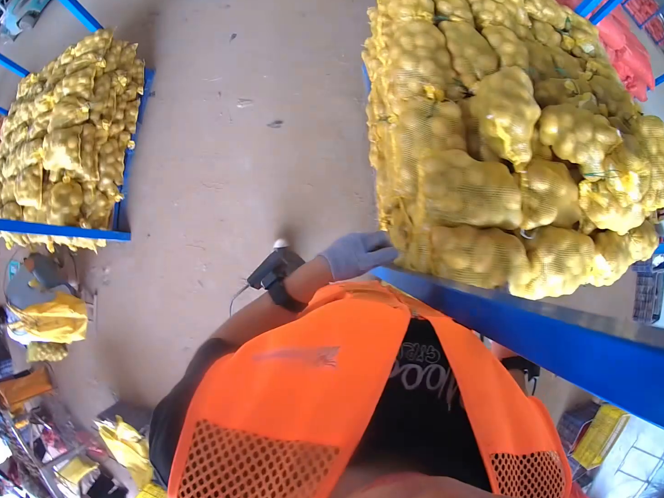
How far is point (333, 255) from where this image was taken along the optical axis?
43.2cm

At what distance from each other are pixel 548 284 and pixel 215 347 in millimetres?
772

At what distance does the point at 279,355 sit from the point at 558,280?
734mm

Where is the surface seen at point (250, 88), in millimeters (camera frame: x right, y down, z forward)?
(-473, -927, 1387)

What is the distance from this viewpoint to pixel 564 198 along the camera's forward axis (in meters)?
0.58

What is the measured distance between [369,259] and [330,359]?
0.22 m

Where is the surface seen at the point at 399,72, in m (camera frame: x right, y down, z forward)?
(0.215, -0.537, 0.721)

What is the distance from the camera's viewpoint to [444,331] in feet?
0.91

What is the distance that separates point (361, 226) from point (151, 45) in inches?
85.94

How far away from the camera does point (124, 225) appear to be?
138.2cm

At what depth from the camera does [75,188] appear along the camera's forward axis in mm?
916

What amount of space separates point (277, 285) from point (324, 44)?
63.31 inches

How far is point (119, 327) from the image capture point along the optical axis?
4.646 ft

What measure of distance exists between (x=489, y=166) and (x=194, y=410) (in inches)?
27.90

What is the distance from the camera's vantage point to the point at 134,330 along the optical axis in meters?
1.42

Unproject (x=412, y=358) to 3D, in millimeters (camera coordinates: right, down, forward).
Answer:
(78, 107, 251)

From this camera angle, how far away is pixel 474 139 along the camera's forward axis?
713 millimetres

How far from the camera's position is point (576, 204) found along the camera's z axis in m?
0.60
